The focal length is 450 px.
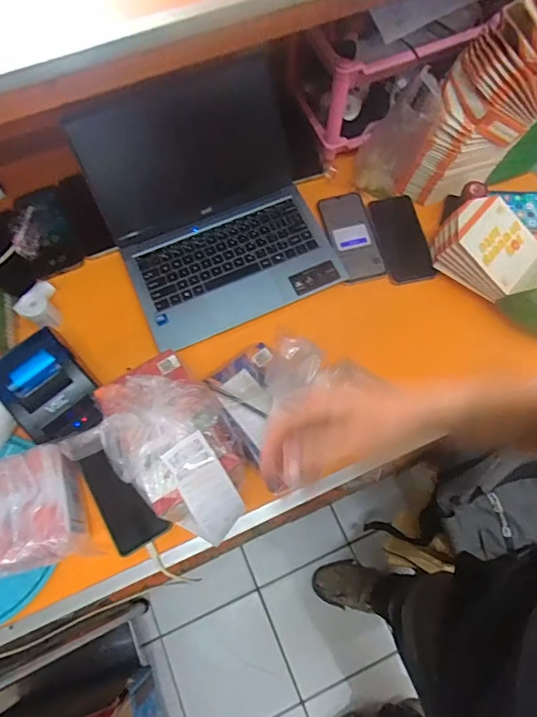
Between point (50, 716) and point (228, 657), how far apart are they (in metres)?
0.451

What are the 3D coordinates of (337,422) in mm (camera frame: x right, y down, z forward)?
(58, 54, 381)

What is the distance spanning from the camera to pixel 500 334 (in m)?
0.765

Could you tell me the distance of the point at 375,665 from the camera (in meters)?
1.260

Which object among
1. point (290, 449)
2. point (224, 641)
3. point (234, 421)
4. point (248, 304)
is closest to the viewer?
point (290, 449)

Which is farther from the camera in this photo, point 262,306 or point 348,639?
point 348,639

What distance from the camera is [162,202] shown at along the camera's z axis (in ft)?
2.559

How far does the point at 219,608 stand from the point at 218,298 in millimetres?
1021

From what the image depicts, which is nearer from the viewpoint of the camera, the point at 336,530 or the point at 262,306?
the point at 262,306

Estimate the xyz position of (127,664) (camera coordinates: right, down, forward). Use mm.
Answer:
(-373, 805, 1200)

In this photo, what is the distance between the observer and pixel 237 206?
791 millimetres

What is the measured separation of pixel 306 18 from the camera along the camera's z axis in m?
0.497

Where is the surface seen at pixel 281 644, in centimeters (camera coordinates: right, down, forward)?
(3.6, 81.6, 130.1)

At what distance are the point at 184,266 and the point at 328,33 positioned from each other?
40.7 centimetres

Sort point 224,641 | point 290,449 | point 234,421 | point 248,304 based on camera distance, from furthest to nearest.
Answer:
1. point 224,641
2. point 248,304
3. point 234,421
4. point 290,449

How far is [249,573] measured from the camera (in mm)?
1360

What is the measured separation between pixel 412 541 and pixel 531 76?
39.67 inches

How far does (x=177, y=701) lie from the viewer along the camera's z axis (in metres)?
1.204

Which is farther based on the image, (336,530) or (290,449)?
(336,530)

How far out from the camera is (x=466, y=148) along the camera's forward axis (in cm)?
67.5

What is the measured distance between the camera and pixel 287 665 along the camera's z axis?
4.194 feet

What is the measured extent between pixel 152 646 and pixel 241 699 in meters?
0.280

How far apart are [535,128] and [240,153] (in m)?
0.463
